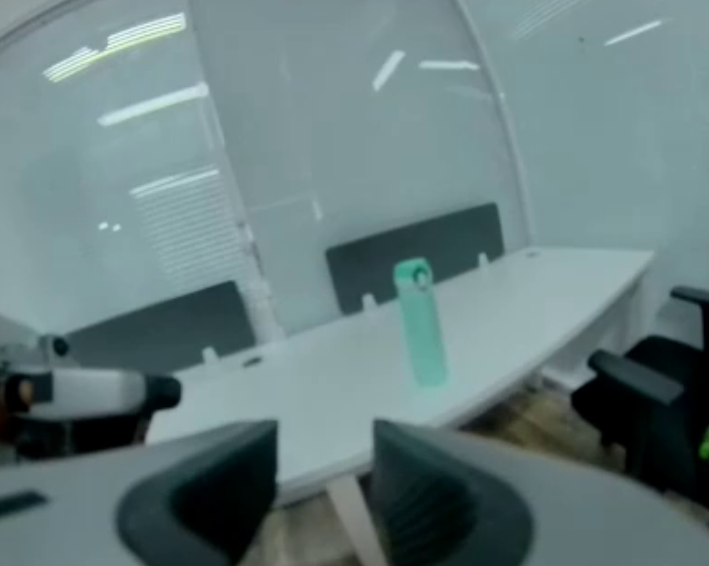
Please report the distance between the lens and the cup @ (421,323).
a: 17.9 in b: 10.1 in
a
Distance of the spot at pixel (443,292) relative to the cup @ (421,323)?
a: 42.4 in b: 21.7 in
b
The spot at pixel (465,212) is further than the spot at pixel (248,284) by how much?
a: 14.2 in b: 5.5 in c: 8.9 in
c
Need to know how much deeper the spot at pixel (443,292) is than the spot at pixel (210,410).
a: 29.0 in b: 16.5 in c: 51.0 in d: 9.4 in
b
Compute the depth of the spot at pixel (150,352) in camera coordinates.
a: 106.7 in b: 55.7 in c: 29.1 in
c
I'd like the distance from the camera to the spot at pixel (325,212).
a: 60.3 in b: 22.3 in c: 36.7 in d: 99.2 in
c
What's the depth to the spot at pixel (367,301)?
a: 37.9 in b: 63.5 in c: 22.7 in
a
